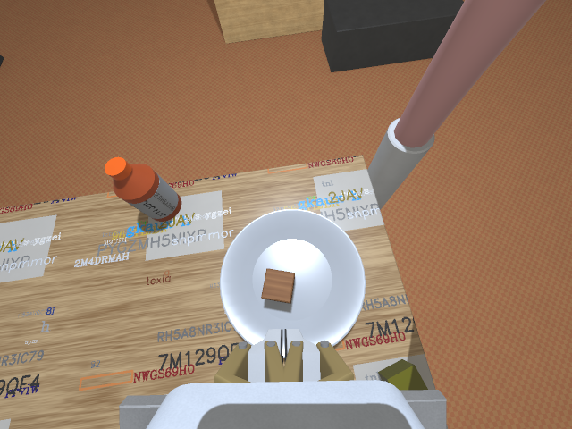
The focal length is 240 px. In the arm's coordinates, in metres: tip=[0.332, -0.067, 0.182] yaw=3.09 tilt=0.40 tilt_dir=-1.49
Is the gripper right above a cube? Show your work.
Cube: at (278, 286)
Spot straight below the gripper: (292, 324)
Error right in the picture ≈ -0.019 m
Error up in the picture ≈ 0.053 m
Picture right, in the arm's axes = (cos(yaw), sin(yaw)) = (cos(3.09), sin(3.09)) = (-0.999, 0.052)
Picture up, in the arm's axes = (-sin(yaw), cos(yaw)) = (-0.052, -0.999)
Move = error right × picture right + error up × picture up = -0.019 × (-0.999, 0.052) + 0.053 × (-0.052, -0.999) = (0.016, -0.054) m
Target = tip + move = (0.332, -0.067) + (0.016, -0.054) = (0.348, -0.121) m
Distance to move = √(0.016² + (-0.054)²) = 0.056 m
Lined up (within 0.02 m)? 0.056 ≥ 0.02, so no
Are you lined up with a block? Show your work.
Block: at (403, 376)
Spot straight below the gripper: (292, 324)
Error right in the picture ≈ 0.143 m
Error up in the picture ≈ -0.061 m
Picture right, in the arm's axes = (cos(yaw), sin(yaw)) = (cos(3.09), sin(3.09)) = (-0.999, 0.052)
Picture up, in the arm's axes = (-sin(yaw), cos(yaw)) = (-0.052, -0.999)
Move = error right × picture right + error up × picture up = 0.143 × (-0.999, 0.052) + (-0.061) × (-0.052, -0.999) = (-0.140, 0.068) m
Target = tip + move = (0.332, -0.067) + (-0.140, 0.068) = (0.192, 0.001) m
Distance to move = √((-0.140)² + 0.068²) = 0.156 m
Lined up (within 0.02 m)? 0.156 ≥ 0.02, so no
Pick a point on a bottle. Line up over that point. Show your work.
Bottle: at (143, 189)
Spot straight below the gripper: (292, 324)
Error right in the picture ≈ -0.217 m
Error up in the picture ≈ 0.192 m
Picture right, in the arm's axes = (cos(yaw), sin(yaw)) = (cos(3.09), sin(3.09)) = (-0.999, 0.052)
Picture up, in the arm's axes = (-sin(yaw), cos(yaw)) = (-0.052, -0.999)
Move = error right × picture right + error up × picture up = -0.217 × (-0.999, 0.052) + 0.192 × (-0.052, -0.999) = (0.207, -0.203) m
Target = tip + move = (0.332, -0.067) + (0.207, -0.203) = (0.539, -0.270) m
Distance to move = √(0.207² + (-0.203)²) = 0.290 m
Lined up already (within 0.02 m)? 0.290 ≥ 0.02, so no
